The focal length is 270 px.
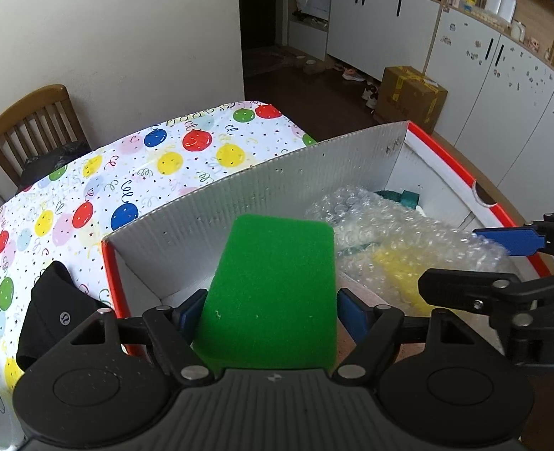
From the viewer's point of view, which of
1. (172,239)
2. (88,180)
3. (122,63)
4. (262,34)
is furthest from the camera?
(262,34)

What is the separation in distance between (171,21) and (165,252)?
39.30 inches

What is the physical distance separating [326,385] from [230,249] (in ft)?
0.359

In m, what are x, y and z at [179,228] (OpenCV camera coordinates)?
(-0.067, 0.002, 0.176)

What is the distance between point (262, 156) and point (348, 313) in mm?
264

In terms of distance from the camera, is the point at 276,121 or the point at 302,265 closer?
the point at 302,265

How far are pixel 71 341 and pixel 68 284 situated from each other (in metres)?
0.211

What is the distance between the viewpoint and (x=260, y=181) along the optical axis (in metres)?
0.188

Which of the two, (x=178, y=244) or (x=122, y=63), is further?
(x=122, y=63)

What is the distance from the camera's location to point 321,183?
0.740 ft

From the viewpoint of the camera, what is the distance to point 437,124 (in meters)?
1.480

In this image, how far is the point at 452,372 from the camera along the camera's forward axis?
5.1 cm

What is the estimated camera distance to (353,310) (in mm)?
116

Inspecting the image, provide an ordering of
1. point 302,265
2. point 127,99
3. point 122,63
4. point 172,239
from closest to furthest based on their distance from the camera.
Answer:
point 302,265 → point 172,239 → point 122,63 → point 127,99

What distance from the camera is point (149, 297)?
0.188 metres

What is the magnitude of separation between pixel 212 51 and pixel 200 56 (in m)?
0.057

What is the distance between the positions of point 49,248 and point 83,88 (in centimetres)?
83.3

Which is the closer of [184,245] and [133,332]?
[133,332]

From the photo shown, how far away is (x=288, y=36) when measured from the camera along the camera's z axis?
233.9 centimetres

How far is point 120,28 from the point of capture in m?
0.629

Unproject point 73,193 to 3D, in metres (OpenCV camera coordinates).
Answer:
(-0.297, -0.049, 0.306)

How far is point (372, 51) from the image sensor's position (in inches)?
63.86

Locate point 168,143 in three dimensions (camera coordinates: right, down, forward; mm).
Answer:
(-160, -122, 358)
